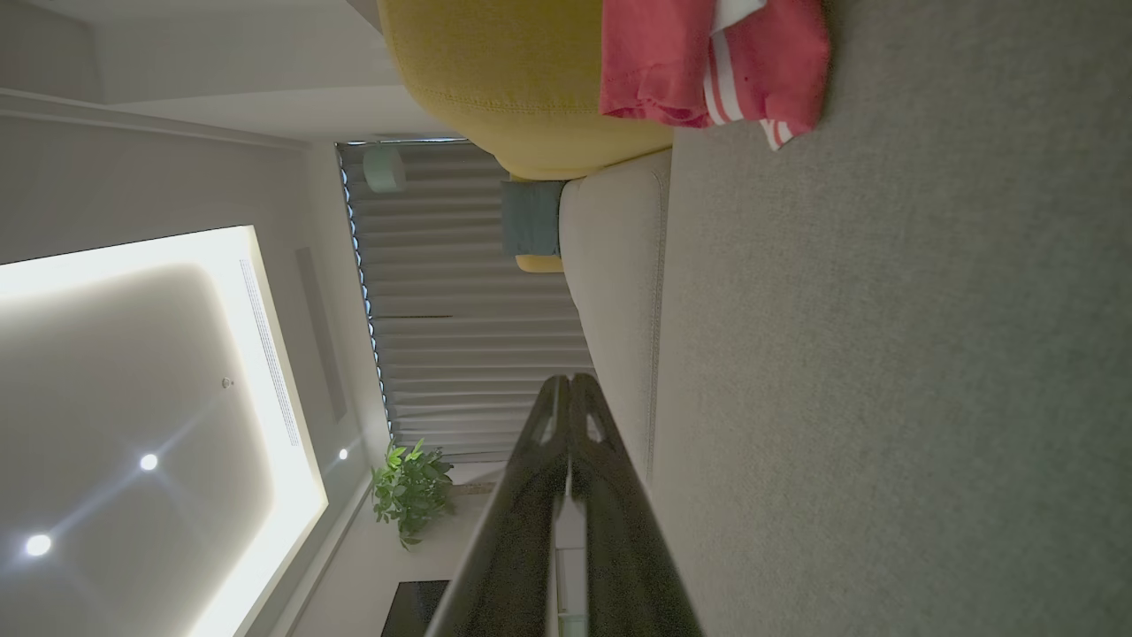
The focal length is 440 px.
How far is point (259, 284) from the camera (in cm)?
257.1
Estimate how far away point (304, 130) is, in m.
2.705
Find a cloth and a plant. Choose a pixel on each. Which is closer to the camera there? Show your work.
Cloth: pixel (693, 78), depth ~ 17.6 cm
Plant: pixel (410, 485), depth ~ 341.1 cm
Compare the depths: 17.6 < 341.1
Closer: cloth
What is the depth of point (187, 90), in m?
1.649
